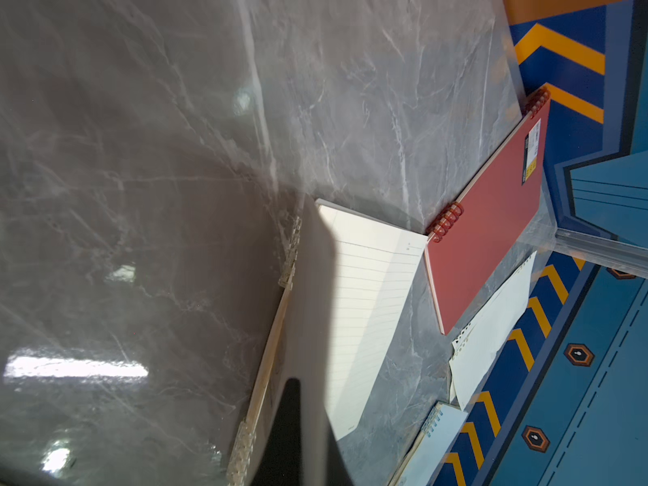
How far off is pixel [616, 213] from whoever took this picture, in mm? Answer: Approximately 537 millimeters.
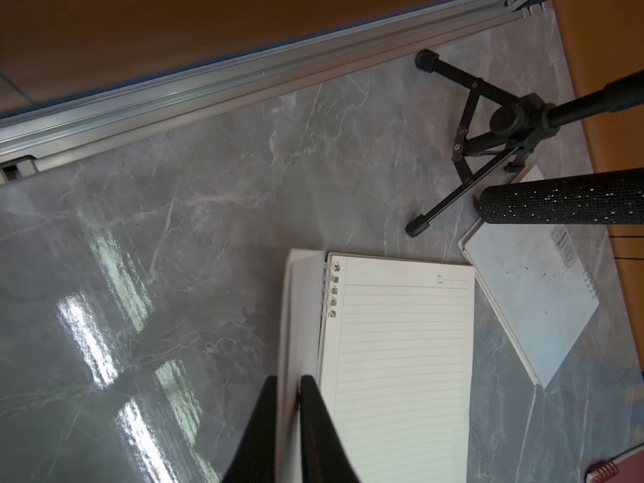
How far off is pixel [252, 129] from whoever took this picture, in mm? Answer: Approximately 218 millimeters.
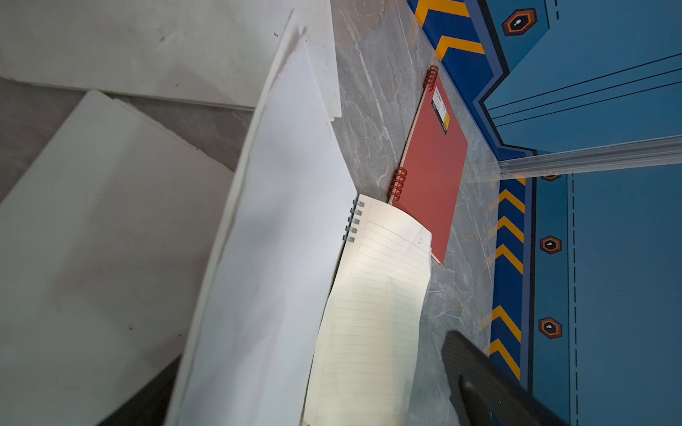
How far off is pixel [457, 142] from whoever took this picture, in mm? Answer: Approximately 470 millimeters.
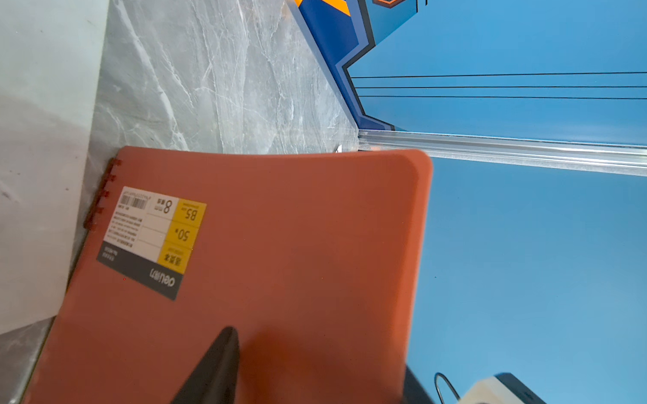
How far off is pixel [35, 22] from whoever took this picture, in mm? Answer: Approximately 124 millimeters.
